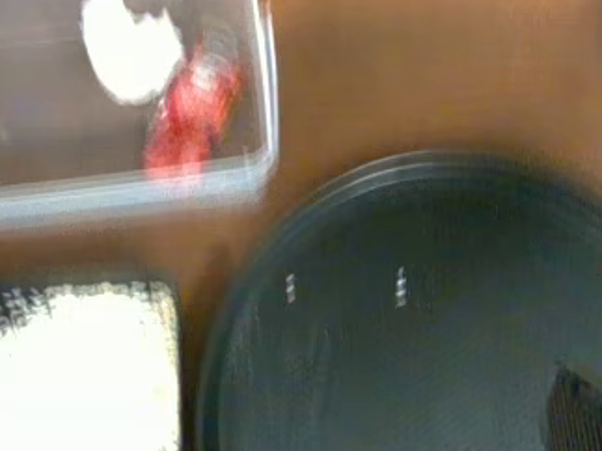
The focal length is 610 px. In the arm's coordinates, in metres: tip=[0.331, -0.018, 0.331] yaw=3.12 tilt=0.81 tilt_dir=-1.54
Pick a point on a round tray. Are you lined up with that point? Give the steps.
Round tray: at (476, 334)
Going straight down, the gripper lands at: (281, 405)
Offset right in the picture ≈ 0.135 m
Offset up in the picture ≈ 0.047 m
Picture right, in the arm's axes = (cos(yaw), sin(yaw)) = (cos(3.12), sin(3.12)) = (-1.000, 0.022)
Picture up, in the arm's axes = (-sin(yaw), cos(yaw)) = (-0.022, -1.000)
Move = offset right × picture right + offset up × picture up = 0.135 × (-1.000, 0.022) + 0.047 × (-0.022, -1.000) = (-0.136, -0.044) m
Target = tip + move = (0.331, -0.018) + (-0.136, -0.044) = (0.195, -0.062) m
Distance to move = √((-0.136)² + (-0.044)²) = 0.143 m
Lined up (within 0.02 m)? 0.143 ≥ 0.02, so no
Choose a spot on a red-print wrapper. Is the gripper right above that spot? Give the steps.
Red-print wrapper: at (189, 123)
Going straight down, the gripper lands at: (281, 405)
Offset right in the picture ≈ -0.072 m
Offset up in the picture ≈ 0.210 m
Picture right, in the arm's axes = (cos(yaw), sin(yaw)) = (cos(3.12), sin(3.12)) = (-1.000, 0.022)
Picture up, in the arm's axes = (-sin(yaw), cos(yaw)) = (-0.022, -1.000)
Move = offset right × picture right + offset up × picture up = -0.072 × (-1.000, 0.022) + 0.210 × (-0.022, -1.000) = (0.067, -0.212) m
Target = tip + move = (0.331, -0.018) + (0.067, -0.212) = (0.398, -0.230) m
Distance to move = √(0.067² + (-0.212)²) = 0.222 m
Lined up (within 0.02 m)? 0.222 ≥ 0.02, so no
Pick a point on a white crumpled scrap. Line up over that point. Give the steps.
White crumpled scrap: at (129, 40)
Going straight down, the gripper lands at: (281, 405)
Offset right in the picture ≈ -0.117 m
Offset up in the picture ≈ 0.269 m
Picture right, in the arm's axes = (cos(yaw), sin(yaw)) = (cos(3.12), sin(3.12)) = (-1.000, 0.022)
Picture up, in the arm's axes = (-sin(yaw), cos(yaw)) = (-0.022, -1.000)
Move = offset right × picture right + offset up × picture up = -0.117 × (-1.000, 0.022) + 0.269 × (-0.022, -1.000) = (0.111, -0.272) m
Target = tip + move = (0.331, -0.018) + (0.111, -0.272) = (0.442, -0.290) m
Distance to move = √(0.111² + (-0.272)²) = 0.294 m
Already lined up (within 0.02 m)? 0.294 ≥ 0.02, so no
